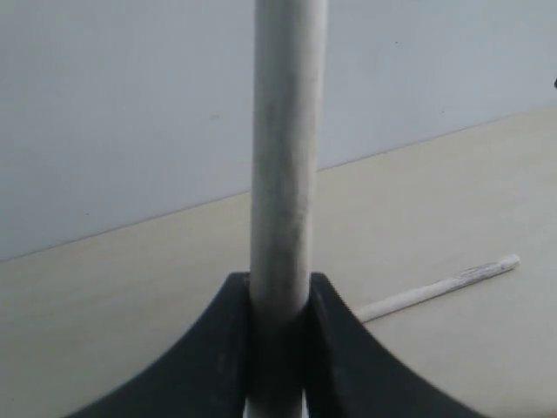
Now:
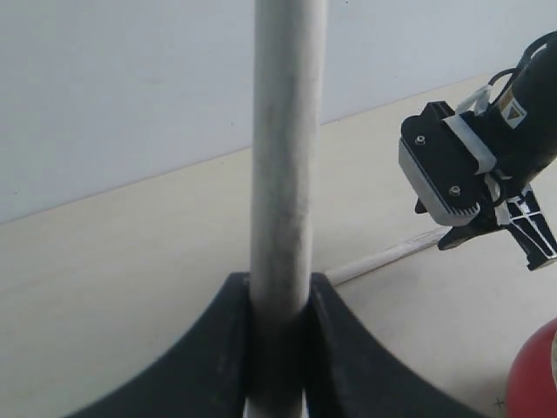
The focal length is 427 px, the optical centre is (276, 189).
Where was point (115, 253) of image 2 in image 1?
[172, 274]
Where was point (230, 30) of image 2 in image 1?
hidden
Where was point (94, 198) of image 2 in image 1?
[154, 222]
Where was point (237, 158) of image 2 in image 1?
hidden
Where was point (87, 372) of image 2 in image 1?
hidden
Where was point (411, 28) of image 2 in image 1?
[460, 66]
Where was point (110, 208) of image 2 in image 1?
[169, 231]
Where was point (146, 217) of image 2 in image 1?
[201, 241]
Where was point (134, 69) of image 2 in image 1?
[198, 105]
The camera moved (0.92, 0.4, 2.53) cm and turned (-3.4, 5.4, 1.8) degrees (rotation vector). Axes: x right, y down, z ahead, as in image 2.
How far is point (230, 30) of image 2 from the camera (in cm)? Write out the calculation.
In image 1: hidden, so can't triangulate
Estimated depth ≈ 46.2 cm
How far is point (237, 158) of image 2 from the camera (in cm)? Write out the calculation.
In image 1: hidden, so can't triangulate
Estimated depth ≈ 56.8 cm
